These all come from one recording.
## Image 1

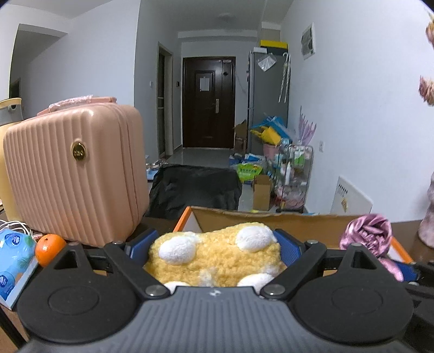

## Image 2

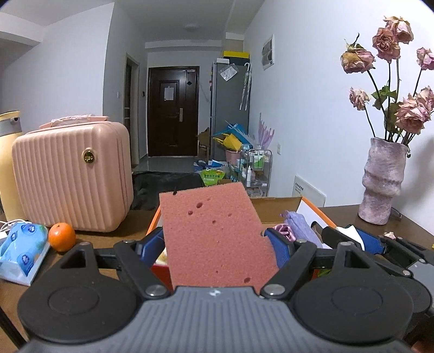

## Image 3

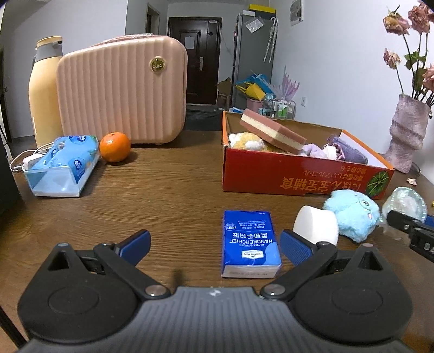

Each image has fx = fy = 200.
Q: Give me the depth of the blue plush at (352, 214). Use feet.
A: 0.7 ft.
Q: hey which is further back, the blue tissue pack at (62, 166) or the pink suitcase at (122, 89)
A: the pink suitcase
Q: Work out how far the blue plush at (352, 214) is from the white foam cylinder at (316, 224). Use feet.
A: Around 0.3 ft, point to point.
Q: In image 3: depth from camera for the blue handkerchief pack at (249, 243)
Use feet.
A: Roughly 0.6 ft from the viewpoint.
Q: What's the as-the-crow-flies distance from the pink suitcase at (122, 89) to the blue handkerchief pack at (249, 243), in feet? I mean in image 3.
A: Estimated: 1.2 ft.
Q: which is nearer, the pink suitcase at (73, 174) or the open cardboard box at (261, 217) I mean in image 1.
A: Looks like the pink suitcase.
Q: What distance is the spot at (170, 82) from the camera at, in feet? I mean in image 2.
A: The depth is 13.7 ft.
